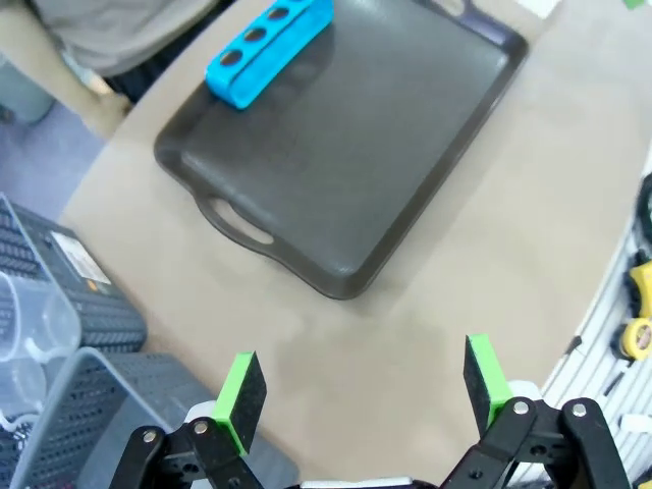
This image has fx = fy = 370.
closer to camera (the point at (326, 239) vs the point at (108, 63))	the point at (326, 239)
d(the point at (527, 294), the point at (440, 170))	0.16 m
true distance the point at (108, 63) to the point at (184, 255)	0.35 m
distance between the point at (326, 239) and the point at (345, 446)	0.21 m
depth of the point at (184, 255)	0.38 m
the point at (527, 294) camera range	0.34 m
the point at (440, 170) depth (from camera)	0.35 m
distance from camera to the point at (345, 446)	0.34 m
